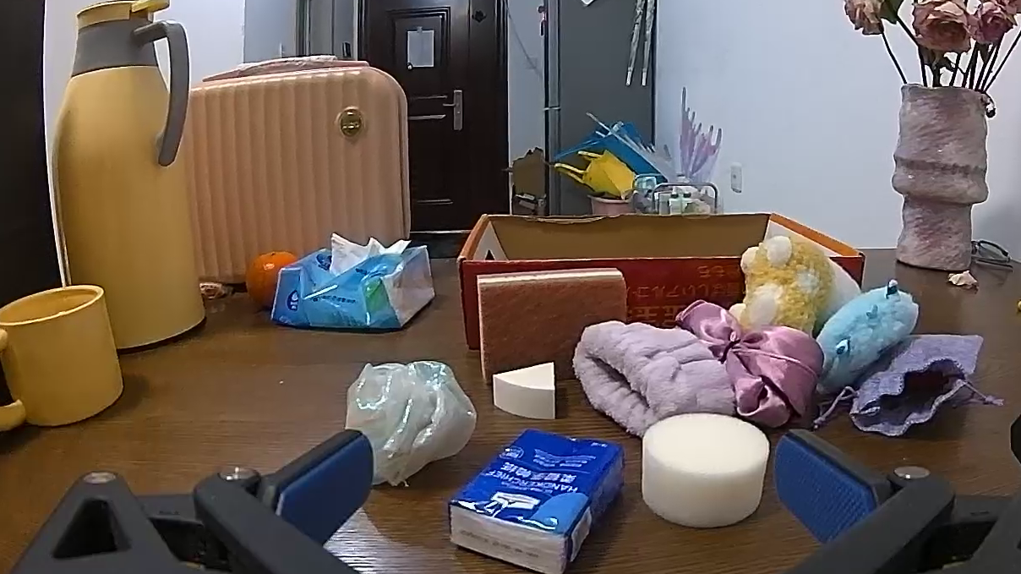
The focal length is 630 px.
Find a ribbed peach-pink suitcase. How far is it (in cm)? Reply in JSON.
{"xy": [294, 152], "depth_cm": 61.2}
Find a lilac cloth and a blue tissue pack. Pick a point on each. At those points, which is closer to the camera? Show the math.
Lilac cloth: at (642, 374), depth ≈ 34.5 cm
Blue tissue pack: at (534, 504), depth ≈ 24.4 cm
Depths: 24.4 < 34.5
Answer: blue tissue pack
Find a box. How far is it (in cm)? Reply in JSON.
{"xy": [670, 259], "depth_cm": 47.9}
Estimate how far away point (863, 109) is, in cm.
126.8
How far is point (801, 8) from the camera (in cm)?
149.8
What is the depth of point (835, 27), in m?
1.35
